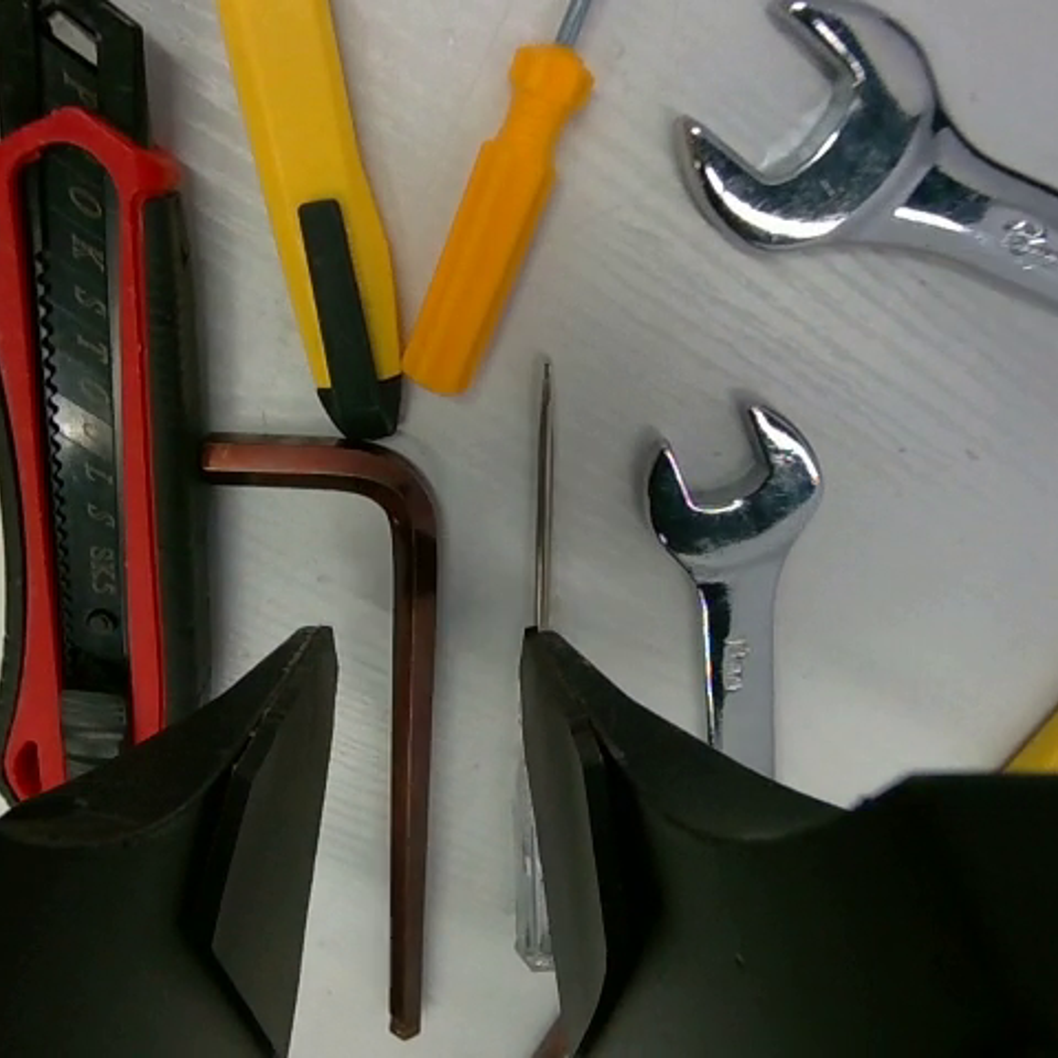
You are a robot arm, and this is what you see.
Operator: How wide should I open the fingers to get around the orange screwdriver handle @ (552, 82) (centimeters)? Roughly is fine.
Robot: 1
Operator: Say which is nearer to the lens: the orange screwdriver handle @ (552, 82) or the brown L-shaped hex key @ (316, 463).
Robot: orange screwdriver handle
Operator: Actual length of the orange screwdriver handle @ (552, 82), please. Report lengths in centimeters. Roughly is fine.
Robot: 5
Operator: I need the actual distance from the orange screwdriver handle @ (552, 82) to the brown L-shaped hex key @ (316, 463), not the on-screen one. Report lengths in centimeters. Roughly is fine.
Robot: 7
